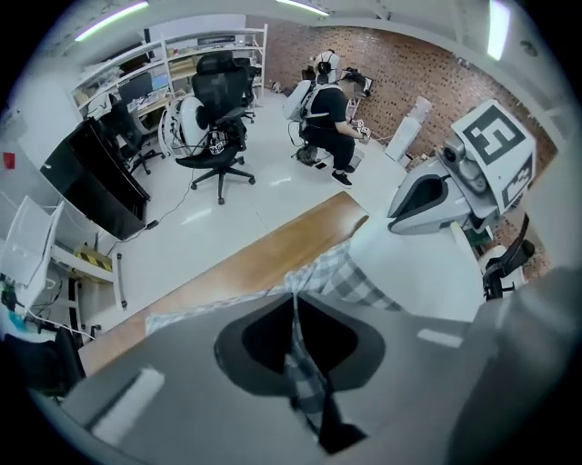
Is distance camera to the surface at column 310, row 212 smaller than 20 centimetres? No.
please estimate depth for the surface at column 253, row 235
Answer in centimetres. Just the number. 104.4
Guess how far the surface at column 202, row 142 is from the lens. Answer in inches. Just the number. 30.1
